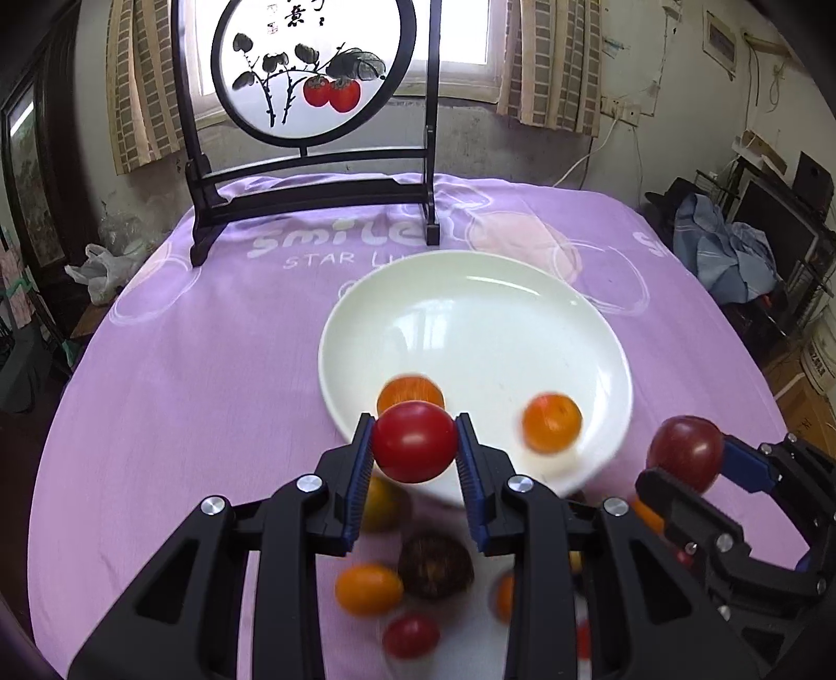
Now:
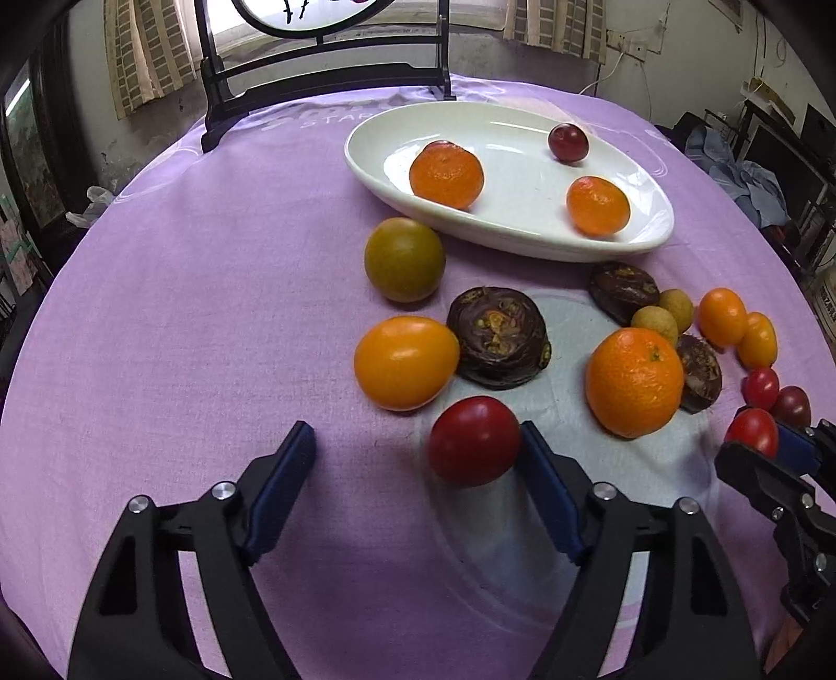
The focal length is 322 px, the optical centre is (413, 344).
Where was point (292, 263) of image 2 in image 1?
[282, 476]
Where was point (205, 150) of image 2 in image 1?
[194, 265]
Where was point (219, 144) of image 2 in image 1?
[208, 260]
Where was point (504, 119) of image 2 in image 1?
[483, 271]
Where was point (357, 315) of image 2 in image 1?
hidden
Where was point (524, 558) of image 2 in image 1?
out of view
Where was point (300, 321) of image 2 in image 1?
hidden
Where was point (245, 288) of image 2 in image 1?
[247, 494]
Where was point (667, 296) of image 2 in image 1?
hidden
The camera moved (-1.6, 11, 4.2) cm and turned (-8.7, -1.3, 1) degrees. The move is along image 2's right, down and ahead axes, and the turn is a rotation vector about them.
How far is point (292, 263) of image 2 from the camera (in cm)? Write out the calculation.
In image 1: (282, 476)
Lens distortion: too large to triangulate
Estimated depth ≈ 17.3 cm
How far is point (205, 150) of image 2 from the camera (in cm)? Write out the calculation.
In image 1: (194, 265)
Lens distortion: too large to triangulate
Estimated depth ≈ 32.4 cm
